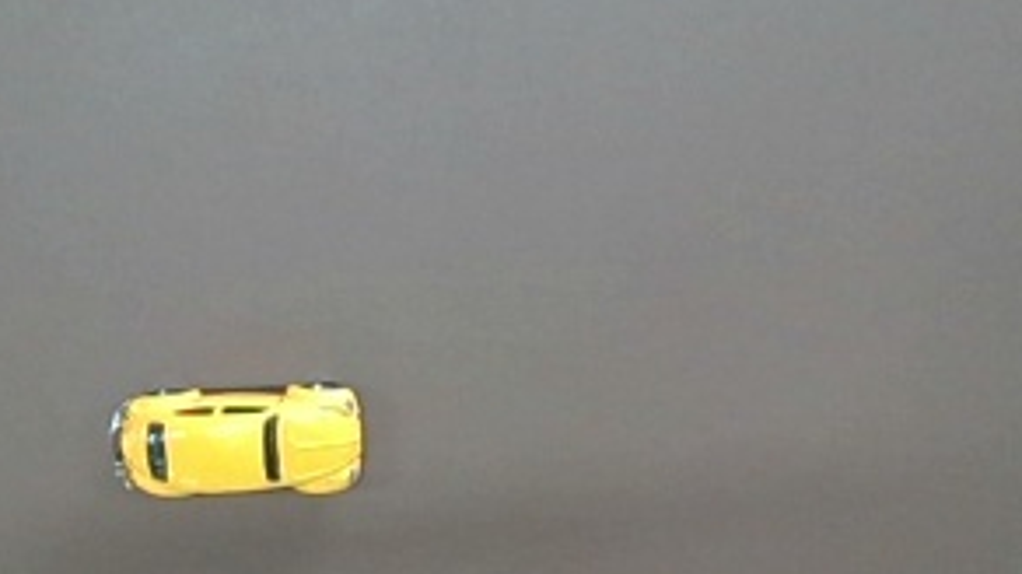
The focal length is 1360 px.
the yellow beetle car width estimate	4 cm.
depth reading for the yellow beetle car	59 cm.
real length of the yellow beetle car	11 cm.
